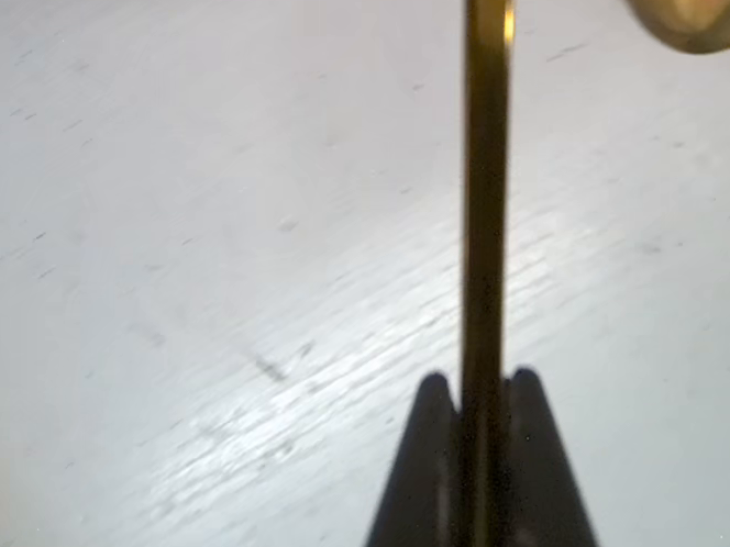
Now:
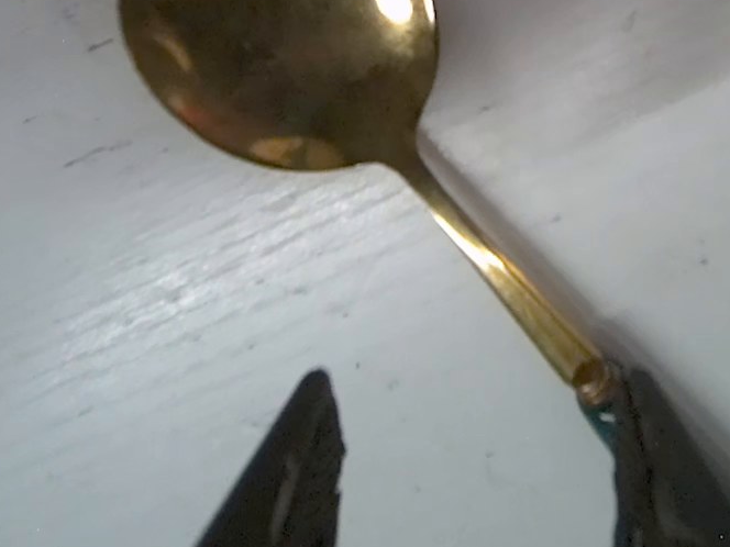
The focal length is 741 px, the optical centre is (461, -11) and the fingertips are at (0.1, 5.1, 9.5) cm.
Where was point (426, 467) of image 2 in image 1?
out of view
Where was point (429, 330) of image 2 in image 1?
out of view
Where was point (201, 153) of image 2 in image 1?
[627, 49]
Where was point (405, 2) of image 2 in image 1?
out of view
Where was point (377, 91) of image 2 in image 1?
out of view
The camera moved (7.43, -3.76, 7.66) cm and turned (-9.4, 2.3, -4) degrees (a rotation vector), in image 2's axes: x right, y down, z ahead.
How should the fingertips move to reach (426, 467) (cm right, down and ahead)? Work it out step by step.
Match in image 1: out of view, so can't triangulate
Depth by eye ≈ 13.8 cm
Right of the camera ≈ -0.7 cm
Down from the camera ≈ 8.3 cm
Offset = (right, down, depth) − fingertips = (-0.7, 8.3, 13.8) − (0.1, 5.1, 9.5) = (-0.8, 3.2, 4.3) cm
Between the fingers? no
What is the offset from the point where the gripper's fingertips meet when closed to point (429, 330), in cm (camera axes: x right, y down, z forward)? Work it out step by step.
Match in image 1: out of view, so can't triangulate
Depth by eye ≈ 12.9 cm
Right of the camera ≈ -0.6 cm
Down from the camera ≈ 5.5 cm
Offset = (right, down, depth) − fingertips = (-0.6, 5.5, 12.9) − (0.1, 5.1, 9.5) = (-0.7, 0.4, 3.4) cm
Between the fingers? no
